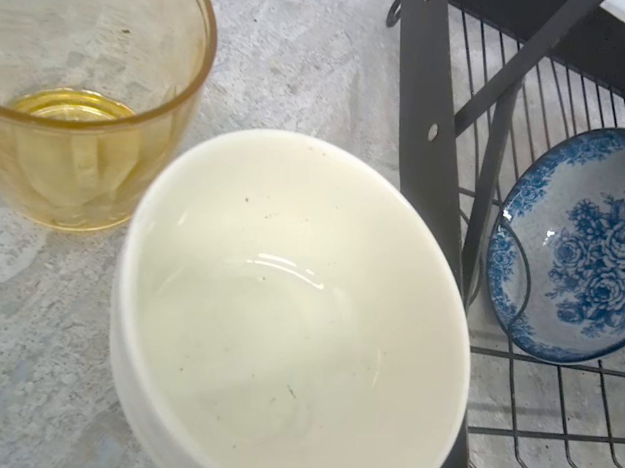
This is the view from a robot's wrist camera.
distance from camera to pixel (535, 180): 10 inches
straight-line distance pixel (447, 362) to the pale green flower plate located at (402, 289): can't see any pale green flower plate
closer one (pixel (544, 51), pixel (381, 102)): pixel (544, 51)
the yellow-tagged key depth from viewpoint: no yellow-tagged key visible
